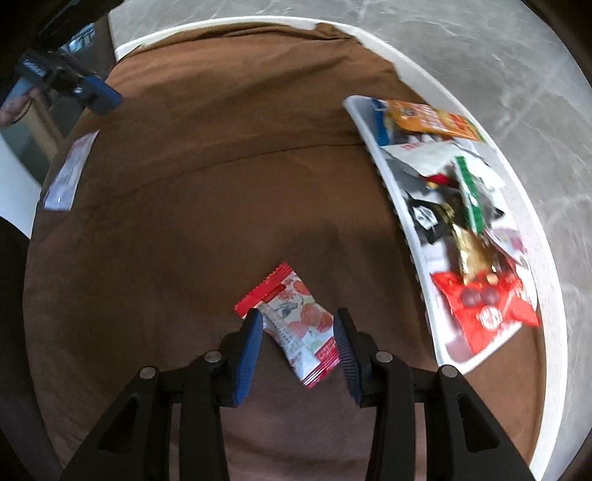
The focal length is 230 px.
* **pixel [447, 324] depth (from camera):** 15.0 centimetres
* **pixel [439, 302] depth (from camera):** 15.4 centimetres
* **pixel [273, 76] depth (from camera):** 24.0 centimetres
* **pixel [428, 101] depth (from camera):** 26.3 centimetres
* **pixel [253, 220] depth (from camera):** 16.1 centimetres
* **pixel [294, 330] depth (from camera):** 12.4 centimetres
